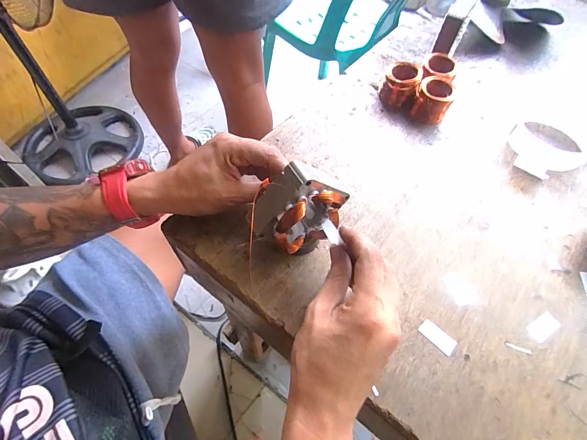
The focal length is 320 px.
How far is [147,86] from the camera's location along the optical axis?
895 millimetres

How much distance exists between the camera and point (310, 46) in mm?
998

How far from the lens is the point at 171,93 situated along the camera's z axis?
0.91 meters

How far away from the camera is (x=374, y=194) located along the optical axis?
0.39 metres

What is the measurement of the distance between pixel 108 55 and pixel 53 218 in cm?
154.2

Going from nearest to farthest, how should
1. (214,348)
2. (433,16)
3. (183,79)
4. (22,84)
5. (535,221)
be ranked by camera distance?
(535,221), (433,16), (214,348), (22,84), (183,79)

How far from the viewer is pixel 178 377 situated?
445 millimetres

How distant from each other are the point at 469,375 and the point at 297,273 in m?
0.18

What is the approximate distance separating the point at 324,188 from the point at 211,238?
141mm

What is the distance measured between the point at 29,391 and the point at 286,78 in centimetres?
115.4

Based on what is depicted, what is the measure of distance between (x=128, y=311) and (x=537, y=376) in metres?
0.47

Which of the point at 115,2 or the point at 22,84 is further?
the point at 22,84

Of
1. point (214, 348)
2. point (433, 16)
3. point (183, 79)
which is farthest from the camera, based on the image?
point (183, 79)

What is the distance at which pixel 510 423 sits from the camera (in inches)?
10.42

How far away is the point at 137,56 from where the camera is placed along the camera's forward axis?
2.635 feet

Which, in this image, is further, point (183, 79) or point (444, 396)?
point (183, 79)

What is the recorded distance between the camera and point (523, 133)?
0.45m

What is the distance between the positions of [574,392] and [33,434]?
1.514ft

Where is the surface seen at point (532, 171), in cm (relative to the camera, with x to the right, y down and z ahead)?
(30.7, -6.3, 41.3)

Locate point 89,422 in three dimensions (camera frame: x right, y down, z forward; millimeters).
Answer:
(-188, 186, 295)

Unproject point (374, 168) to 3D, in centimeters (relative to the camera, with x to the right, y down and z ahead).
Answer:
(10.2, -6.6, 40.7)

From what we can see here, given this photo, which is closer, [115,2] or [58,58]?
[115,2]

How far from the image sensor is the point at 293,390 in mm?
228
